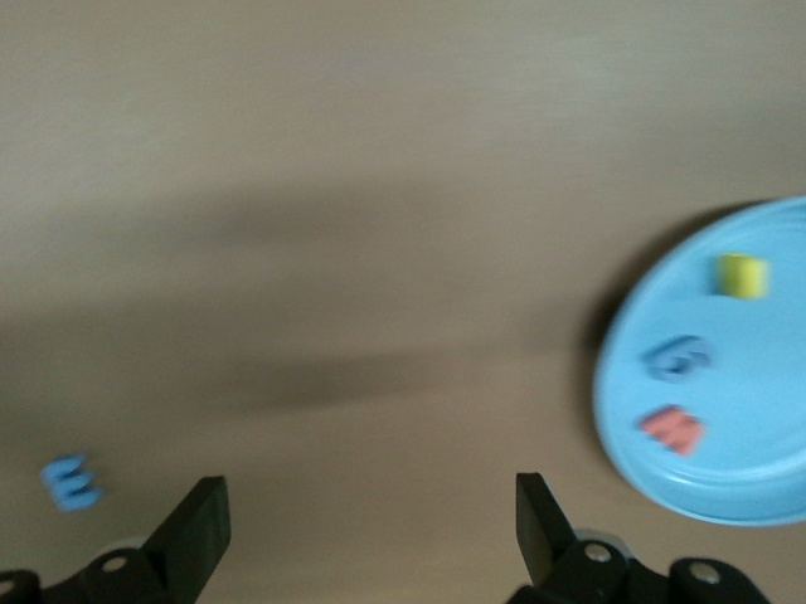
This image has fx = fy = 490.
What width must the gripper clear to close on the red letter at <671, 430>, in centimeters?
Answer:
~2.4 centimeters
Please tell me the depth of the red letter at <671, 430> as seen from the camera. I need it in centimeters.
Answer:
~29.4 centimeters
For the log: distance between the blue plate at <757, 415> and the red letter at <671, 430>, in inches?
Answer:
~2.1 inches
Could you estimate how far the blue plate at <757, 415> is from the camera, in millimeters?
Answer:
~294 millimeters
